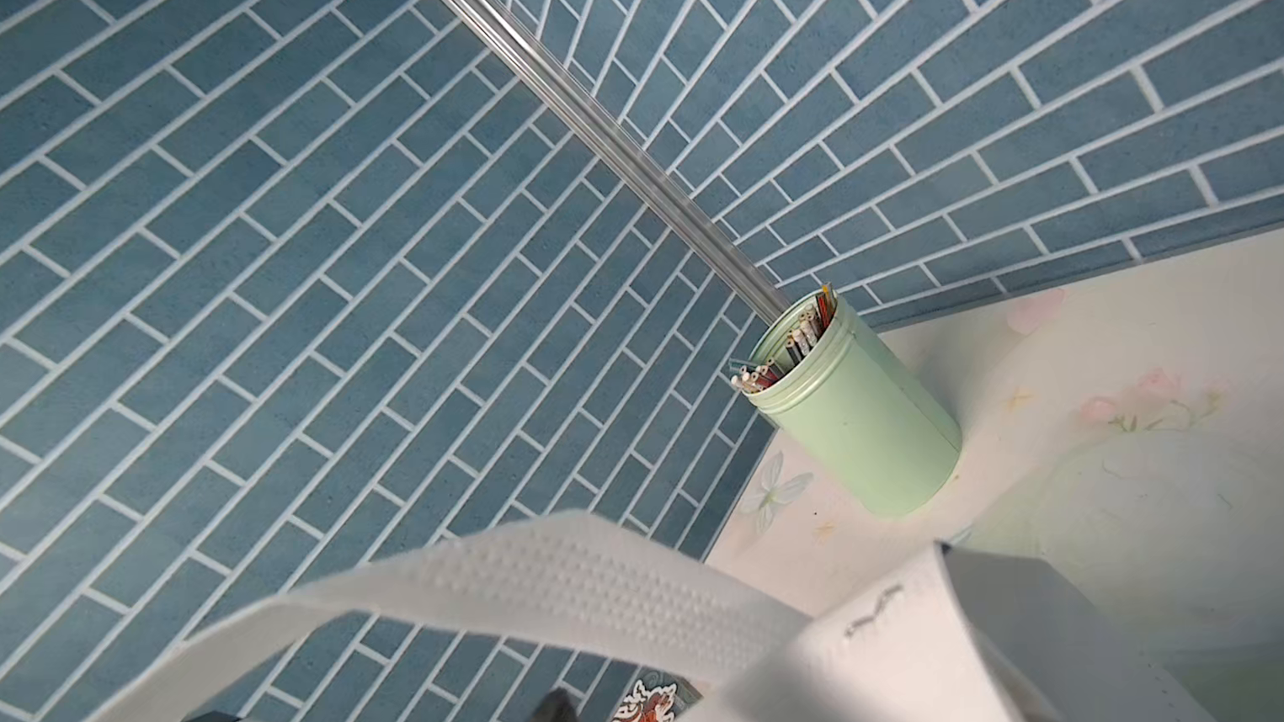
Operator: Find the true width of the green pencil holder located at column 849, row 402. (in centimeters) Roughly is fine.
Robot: 10 centimeters
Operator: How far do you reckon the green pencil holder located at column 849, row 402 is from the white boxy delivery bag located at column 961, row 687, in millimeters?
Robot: 361 millimeters
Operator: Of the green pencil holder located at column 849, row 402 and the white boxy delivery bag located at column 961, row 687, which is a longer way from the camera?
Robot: the green pencil holder
